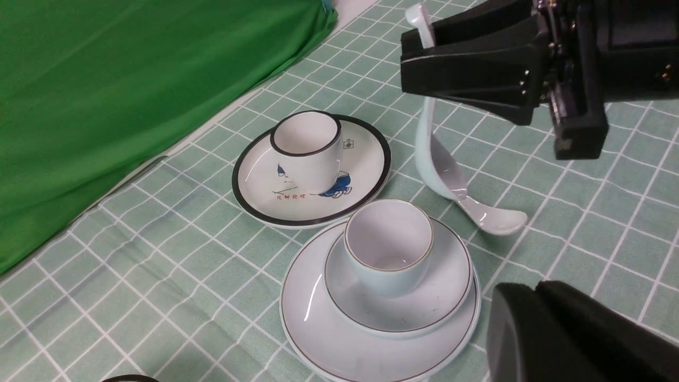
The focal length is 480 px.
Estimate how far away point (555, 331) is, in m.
0.093
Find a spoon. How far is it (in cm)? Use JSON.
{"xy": [498, 222], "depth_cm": 47.5}
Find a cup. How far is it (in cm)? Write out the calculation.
Pixel: (388, 231)
Endpoints: (378, 293), (395, 199)
Apparent size = √((395 - 378)² + (293 - 199)²) = 96 px
Actual size ≈ 8.2 cm
Distance from the camera = focal length × actual size / apparent size = 480 × 8.2 / 96 = 41.0 cm
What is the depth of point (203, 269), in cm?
50.4
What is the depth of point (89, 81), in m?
0.557
